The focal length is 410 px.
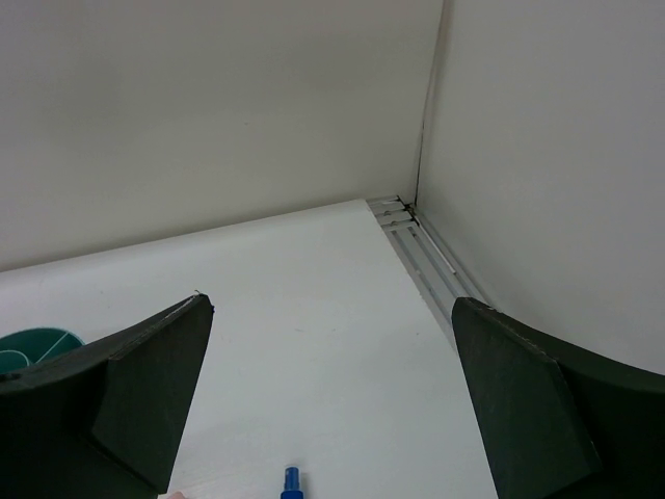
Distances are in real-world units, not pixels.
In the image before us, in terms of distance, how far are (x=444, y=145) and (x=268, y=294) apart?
13.97 inches

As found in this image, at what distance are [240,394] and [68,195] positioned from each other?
1.234ft

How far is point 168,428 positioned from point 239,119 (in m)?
0.52

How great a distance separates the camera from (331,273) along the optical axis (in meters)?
0.60

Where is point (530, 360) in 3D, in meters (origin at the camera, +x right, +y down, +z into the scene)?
(0.045, 0.025, 0.090)

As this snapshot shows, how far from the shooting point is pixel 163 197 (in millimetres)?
622

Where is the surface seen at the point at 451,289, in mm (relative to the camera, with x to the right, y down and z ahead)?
(181, 62, 605)

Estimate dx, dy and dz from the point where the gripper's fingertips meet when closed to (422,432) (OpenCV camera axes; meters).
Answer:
(0.099, 0.177, 0.285)

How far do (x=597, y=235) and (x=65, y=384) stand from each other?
46.7 centimetres

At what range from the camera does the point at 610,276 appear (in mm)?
407

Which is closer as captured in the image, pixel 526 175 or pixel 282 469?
pixel 282 469

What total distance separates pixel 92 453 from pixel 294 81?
1.808 feet

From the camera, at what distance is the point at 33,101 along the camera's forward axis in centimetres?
48.3

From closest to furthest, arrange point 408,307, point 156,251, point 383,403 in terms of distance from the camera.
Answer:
point 383,403
point 408,307
point 156,251

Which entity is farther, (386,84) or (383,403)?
(386,84)

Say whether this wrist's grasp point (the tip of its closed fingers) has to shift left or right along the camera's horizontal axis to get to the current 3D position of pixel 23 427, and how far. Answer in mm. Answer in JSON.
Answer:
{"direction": "left", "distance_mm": 46}

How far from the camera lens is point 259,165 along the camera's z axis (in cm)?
63.4

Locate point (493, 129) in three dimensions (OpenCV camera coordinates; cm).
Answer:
(21.1, -15.2, 52.4)

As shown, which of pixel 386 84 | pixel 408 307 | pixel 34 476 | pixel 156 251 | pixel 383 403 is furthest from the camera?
pixel 156 251

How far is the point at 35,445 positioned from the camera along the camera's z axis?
64 millimetres

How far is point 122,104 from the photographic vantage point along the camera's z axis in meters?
0.51

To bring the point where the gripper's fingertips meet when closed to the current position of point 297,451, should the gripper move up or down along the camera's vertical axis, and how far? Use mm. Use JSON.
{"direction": "down", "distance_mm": 192}

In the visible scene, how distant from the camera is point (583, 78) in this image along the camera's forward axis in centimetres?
38.4

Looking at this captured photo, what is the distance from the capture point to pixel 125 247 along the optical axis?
65.3cm

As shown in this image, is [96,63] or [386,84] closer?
[96,63]

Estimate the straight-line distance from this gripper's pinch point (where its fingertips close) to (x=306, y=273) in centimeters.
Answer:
45.7

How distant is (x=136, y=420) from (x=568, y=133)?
460 mm
